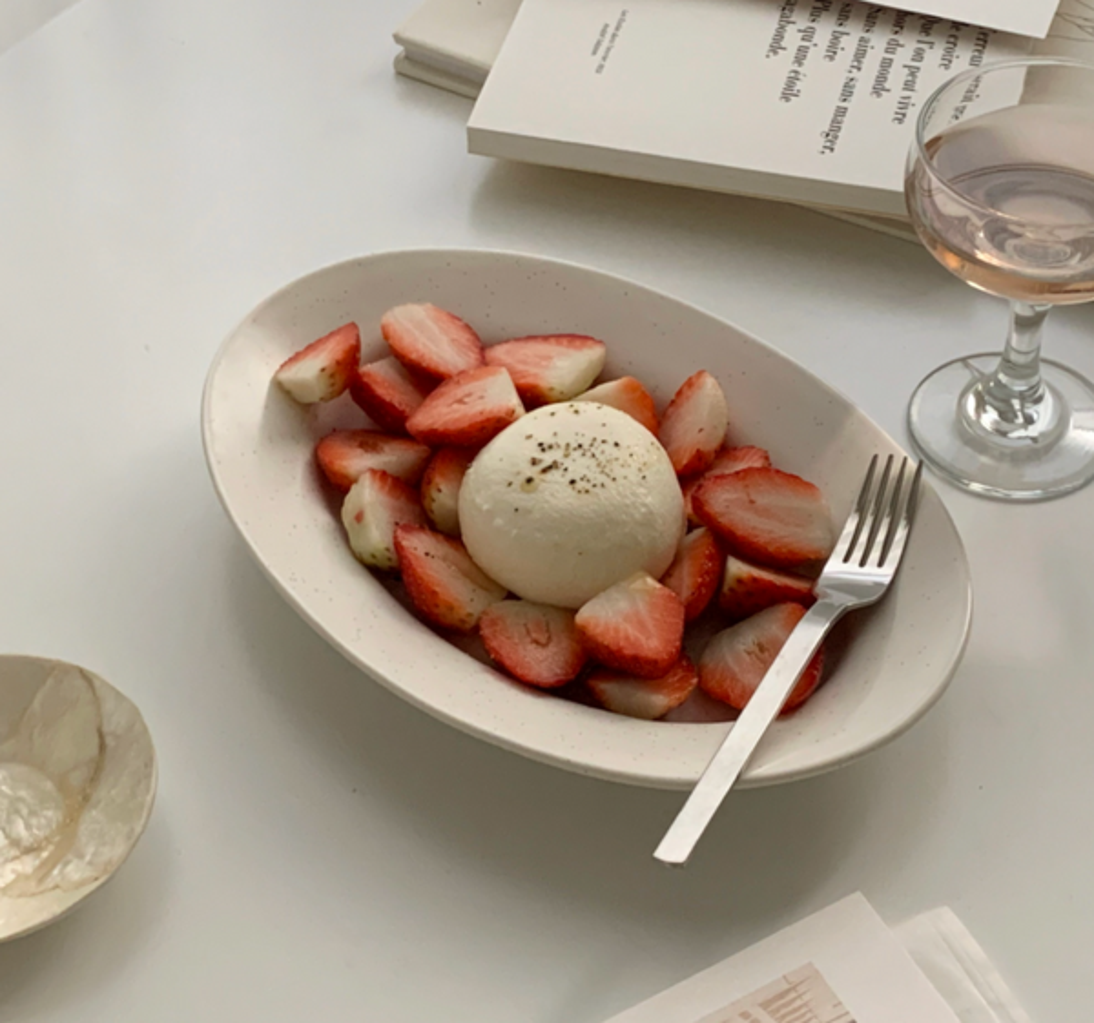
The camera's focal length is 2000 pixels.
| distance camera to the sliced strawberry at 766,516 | 70 centimetres. |
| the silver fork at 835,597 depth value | 68 centimetres. |
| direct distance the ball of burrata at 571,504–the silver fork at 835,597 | 10 centimetres. |
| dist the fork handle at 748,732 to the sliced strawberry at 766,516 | 10 centimetres. |
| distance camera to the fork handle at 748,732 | 63 centimetres. |
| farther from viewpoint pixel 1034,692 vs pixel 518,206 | Pixel 518,206. |
